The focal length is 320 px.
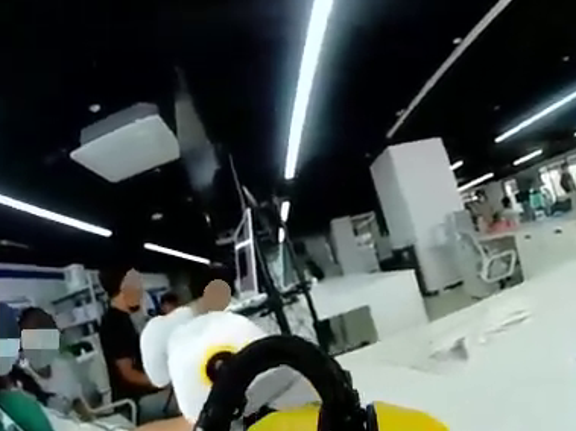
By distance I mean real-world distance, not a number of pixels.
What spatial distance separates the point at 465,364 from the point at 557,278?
0.488 m

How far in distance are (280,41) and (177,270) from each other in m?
4.010

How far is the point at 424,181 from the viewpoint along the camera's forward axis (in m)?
4.313

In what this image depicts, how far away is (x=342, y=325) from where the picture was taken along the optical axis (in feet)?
6.582

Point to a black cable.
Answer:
(265, 358)

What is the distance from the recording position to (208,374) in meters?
0.164

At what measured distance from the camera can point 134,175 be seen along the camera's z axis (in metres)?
3.245

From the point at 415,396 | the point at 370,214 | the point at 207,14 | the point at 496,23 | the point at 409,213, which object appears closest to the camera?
the point at 415,396

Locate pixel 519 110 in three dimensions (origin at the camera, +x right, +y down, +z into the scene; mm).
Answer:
(3381, -1799, 3784)

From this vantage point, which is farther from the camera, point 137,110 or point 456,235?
point 456,235

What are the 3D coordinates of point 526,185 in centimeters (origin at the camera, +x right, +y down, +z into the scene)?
(367.8, -61.7, 401.2)

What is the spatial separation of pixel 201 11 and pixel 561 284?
2394 millimetres

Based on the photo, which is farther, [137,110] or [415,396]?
[137,110]

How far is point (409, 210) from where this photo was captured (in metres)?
4.206

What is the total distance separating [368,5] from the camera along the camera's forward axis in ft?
6.637

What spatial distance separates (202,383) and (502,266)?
9.968 feet

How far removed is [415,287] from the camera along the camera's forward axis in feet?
6.670

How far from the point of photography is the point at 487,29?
224.1 cm
